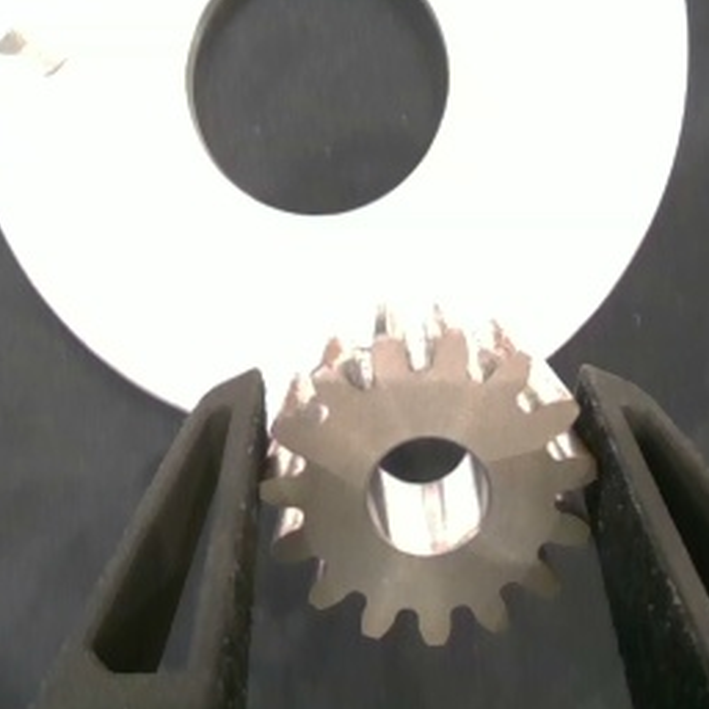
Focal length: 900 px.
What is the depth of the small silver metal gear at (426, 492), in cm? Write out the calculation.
True size: about 3.7 cm
Opposite edges: (411, 610), (449, 323)
Size in pixels = sqrt((449 - 411)^2 + (610 - 323)^2) = 290 px
Depth = focal length * true size / size in pixels = 900 * 3.7 / 290 = 11.5 cm
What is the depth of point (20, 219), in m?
0.18
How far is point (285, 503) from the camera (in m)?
0.11
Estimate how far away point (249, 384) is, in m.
0.11
